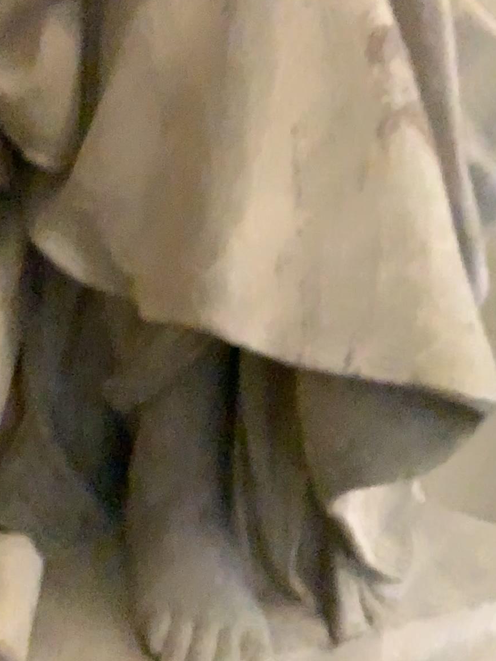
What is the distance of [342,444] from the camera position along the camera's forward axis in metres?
1.01

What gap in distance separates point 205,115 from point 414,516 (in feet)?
3.48

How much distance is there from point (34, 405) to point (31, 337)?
0.12 m

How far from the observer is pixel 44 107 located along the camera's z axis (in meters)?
1.25

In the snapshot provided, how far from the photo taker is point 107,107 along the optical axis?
114cm

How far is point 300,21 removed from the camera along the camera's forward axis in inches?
39.0

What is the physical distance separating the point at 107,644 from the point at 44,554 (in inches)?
8.9

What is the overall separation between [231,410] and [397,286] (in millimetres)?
490

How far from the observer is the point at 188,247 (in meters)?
1.00

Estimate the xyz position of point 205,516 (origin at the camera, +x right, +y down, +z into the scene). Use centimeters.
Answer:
(-6, 28, 138)

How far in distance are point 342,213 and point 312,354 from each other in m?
0.15

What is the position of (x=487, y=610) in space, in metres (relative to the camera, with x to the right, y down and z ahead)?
(0.42, 0.49, 1.65)

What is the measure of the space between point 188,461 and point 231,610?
0.22m

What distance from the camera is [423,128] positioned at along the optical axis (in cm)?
109

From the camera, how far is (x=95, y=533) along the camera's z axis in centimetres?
152

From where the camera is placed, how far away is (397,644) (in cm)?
152

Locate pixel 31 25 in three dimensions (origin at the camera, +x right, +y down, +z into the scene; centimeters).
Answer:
(-29, -40, 120)

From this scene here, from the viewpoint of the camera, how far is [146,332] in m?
1.21
